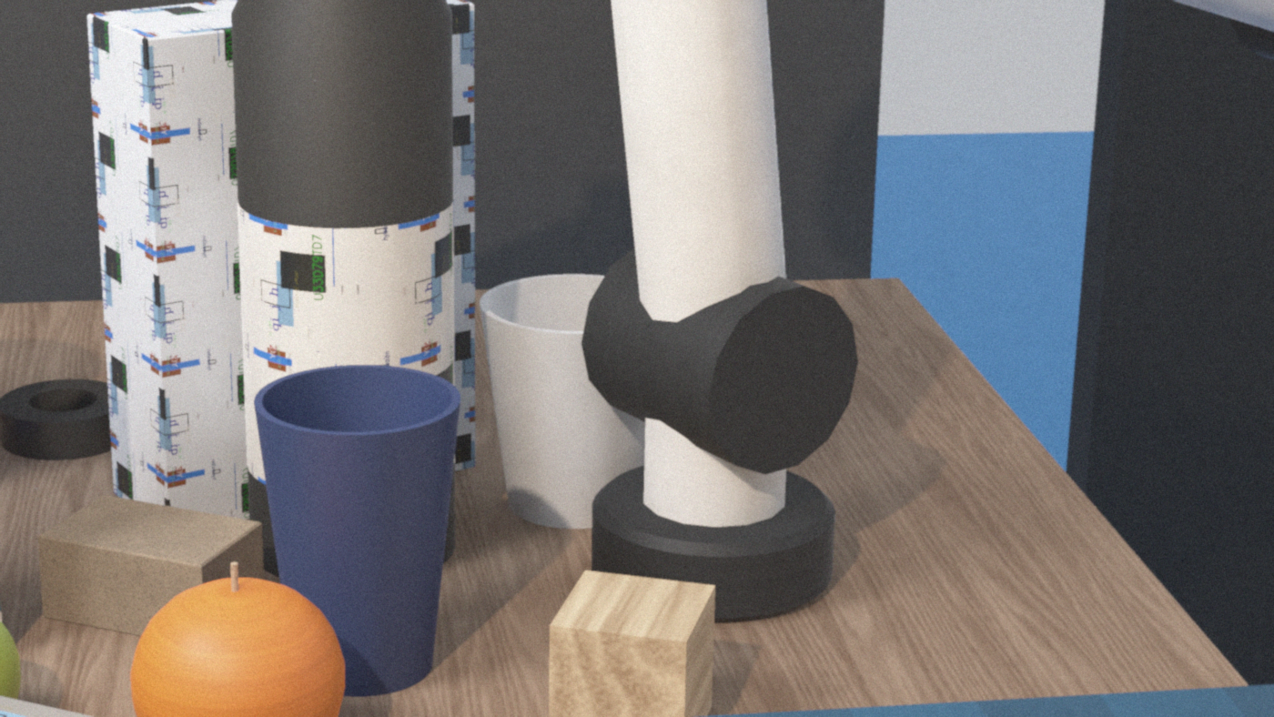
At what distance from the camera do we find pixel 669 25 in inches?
35.90

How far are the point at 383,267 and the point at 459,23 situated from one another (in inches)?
5.88

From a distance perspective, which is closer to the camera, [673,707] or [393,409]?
[673,707]

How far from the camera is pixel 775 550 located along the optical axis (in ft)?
3.20

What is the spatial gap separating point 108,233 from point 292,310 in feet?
0.41

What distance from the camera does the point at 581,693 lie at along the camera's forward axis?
87.0 cm

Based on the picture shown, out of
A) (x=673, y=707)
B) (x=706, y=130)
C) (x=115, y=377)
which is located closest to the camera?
(x=673, y=707)

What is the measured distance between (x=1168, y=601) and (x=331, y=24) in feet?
1.37

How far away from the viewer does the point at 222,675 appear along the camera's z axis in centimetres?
81.8

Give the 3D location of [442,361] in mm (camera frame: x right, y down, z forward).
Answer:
(-80, 1, 1006)

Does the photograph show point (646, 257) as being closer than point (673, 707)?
No

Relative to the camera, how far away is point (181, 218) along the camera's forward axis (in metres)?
1.01

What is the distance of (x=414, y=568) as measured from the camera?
2.967ft

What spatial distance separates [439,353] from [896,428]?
291 millimetres

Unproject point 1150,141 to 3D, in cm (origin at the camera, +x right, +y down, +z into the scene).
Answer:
(50.8, -21.4, 240.5)

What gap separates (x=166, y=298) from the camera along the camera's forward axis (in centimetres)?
102.2

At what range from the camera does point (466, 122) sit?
3.554 ft

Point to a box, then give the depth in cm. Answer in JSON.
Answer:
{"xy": [138, 560], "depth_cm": 95.1}
